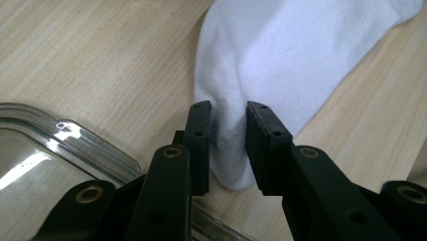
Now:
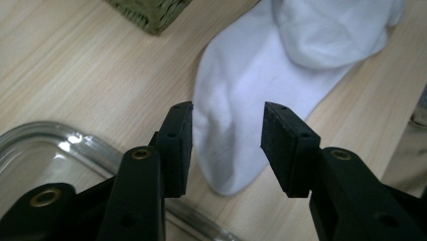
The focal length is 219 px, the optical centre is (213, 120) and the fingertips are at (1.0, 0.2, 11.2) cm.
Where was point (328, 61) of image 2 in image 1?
[357, 25]
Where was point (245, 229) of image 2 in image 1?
[255, 228]
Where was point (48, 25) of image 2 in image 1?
out of view
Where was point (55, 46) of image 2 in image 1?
[17, 8]
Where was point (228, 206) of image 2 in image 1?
[236, 201]
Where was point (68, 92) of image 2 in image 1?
[38, 67]
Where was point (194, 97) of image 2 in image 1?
[196, 72]
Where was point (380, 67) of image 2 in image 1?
[413, 36]
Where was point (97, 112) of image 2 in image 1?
[74, 92]
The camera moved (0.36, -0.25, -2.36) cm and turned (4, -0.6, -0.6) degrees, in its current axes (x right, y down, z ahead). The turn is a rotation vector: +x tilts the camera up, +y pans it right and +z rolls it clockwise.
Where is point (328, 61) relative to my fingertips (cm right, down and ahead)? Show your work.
Match in image 1: (357, 25)
Lens distortion: small
With the camera's turn undone = (357, 25) rotated by (-4, 0.6, 0.6) degrees = (357, 44)
Shift in x = 357 − 328 = 29 px
Pixels from centre = 357 − 213 = 144 px
Depth = (focal length × move right − pixels from centre × move ahead) / shift = (219 × 0.36 − 144 × (-2.36)) / 29 = (78.84 − (-339.84)) / 29 = 418.68 / 29 = 14.4 cm
Right of the camera = (x − centre x) × depth / focal length = (328 − 213) × 14.4 / 219 = 7.6 cm
Down from the camera = (y − centre y) × depth / focal length = (61 − 120) × 14.4 / 219 = -3.9 cm
From the fingertips = (right, down, depth) − fingertips = (7.6, -3.9, 14.4) − (1.0, 0.2, 11.2) = (6.6, -4.1, 3.2) cm
Between the fingers? no
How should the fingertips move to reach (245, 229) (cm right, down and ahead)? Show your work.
Match in image 1: (255, 228)
Lens distortion: small
With the camera's turn undone = (255, 228) rotated by (-4, 0.6, 0.6) degrees = (258, 248)
Shift in y = 248 − 229 = 19 px
Pixels from centre = 248 − 120 = 128 px
Depth = (focal length × move down − pixels from centre × move ahead) / shift = (219 × (-0.25) − 128 × (-2.36)) / 19 = (-54.75 − (-302.08)) / 19 = 247.33 / 19 = 13.0 cm
Right of the camera = (x − centre x) × depth / focal length = (245 − 213) × 13.0 / 219 = 1.9 cm
Down from the camera = (y − centre y) × depth / focal length = (229 − 120) × 13.0 / 219 = 6.5 cm
From the fingertips = (right, down, depth) − fingertips = (1.9, 6.5, 13.0) − (1.0, 0.2, 11.2) = (0.9, 6.3, 1.8) cm
Between the fingers? no
